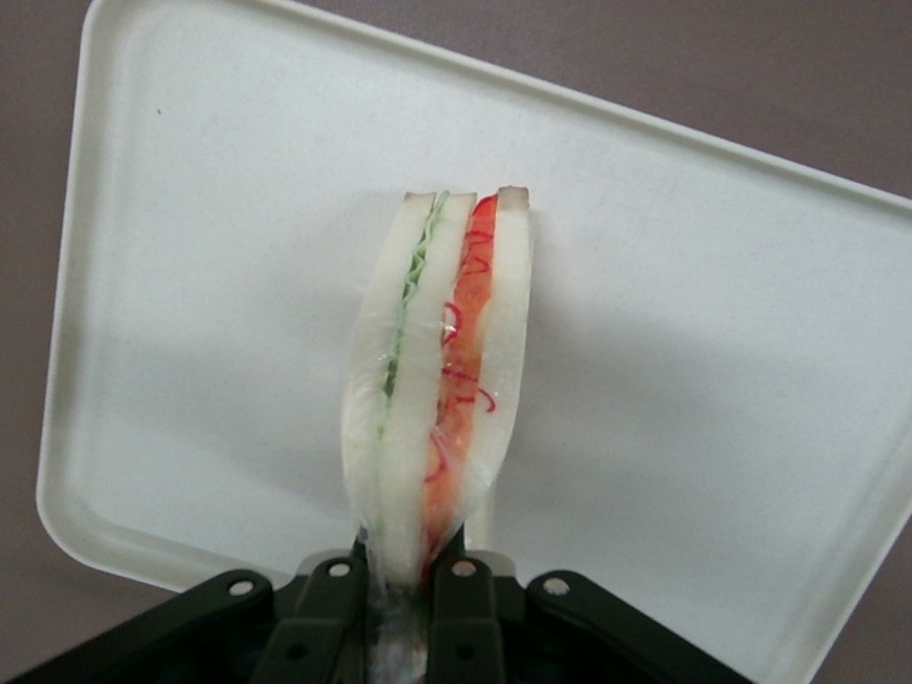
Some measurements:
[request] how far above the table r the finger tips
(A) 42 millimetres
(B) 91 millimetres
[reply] (B)
